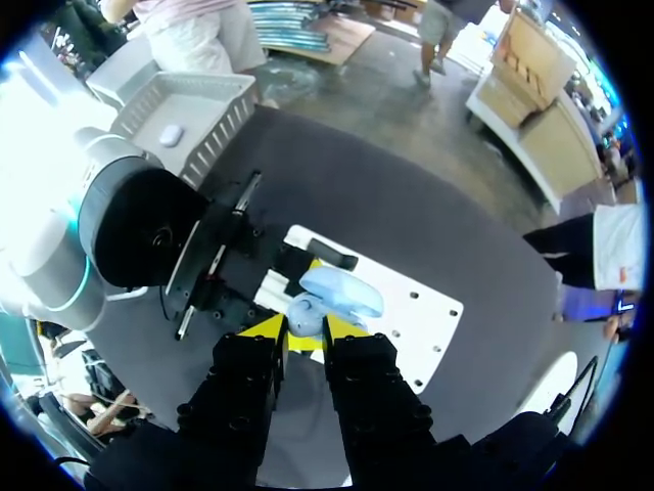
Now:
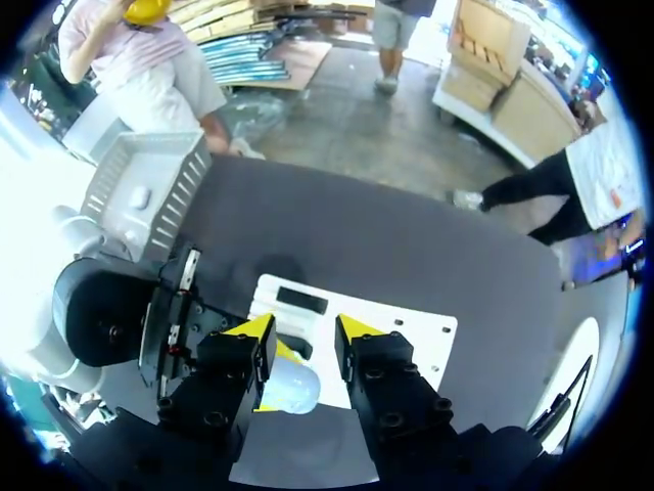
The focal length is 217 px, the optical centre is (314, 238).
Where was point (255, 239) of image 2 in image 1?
[291, 191]
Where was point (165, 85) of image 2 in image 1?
[208, 35]
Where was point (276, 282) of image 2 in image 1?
[308, 234]
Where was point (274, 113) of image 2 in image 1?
[308, 82]
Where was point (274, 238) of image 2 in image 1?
[309, 193]
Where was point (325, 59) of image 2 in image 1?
[367, 41]
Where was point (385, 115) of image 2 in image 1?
[417, 106]
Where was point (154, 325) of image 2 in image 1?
[198, 246]
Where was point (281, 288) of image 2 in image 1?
[313, 240]
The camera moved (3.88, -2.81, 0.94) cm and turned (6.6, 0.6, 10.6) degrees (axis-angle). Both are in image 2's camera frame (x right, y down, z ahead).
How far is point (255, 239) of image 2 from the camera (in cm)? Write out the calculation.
Same point in image 1: (291, 191)
Lens distortion: small
With the camera's turn undone = (291, 191) rotated by (-6.6, -0.6, -10.6) degrees = (283, 222)
Disparity in x = 283 - 255 = 28 px
Pixels from centre = 283 - 314 = -31 px
Depth = (focal length · move right - pixels from centre · move ahead) / disparity = (217 · 3.88 - (-31) · 0.94) / 28 = (841.96 - (-29.14)) / 28 = 871.1 / 28 = 31.1 cm
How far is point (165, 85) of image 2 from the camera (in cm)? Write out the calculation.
Same point in image 1: (208, 35)
Lens distortion: too large to triangulate
Estimated depth ≈ 43.7 cm
